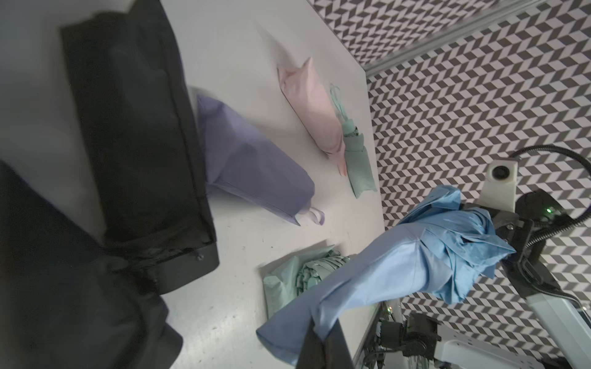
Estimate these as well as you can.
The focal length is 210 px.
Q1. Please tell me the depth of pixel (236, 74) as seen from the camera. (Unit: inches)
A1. Maybe 10.1 inches.

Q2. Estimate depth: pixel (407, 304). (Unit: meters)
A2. Pixel (407, 304) sits about 0.832 meters away.

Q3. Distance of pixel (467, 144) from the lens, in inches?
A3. 26.8 inches or so.

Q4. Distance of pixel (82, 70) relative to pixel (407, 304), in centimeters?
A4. Somewhere around 99.4 centimeters.

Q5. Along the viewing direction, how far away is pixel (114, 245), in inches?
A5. Roughly 5.1 inches from the viewpoint.

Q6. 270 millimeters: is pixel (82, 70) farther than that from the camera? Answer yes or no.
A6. No

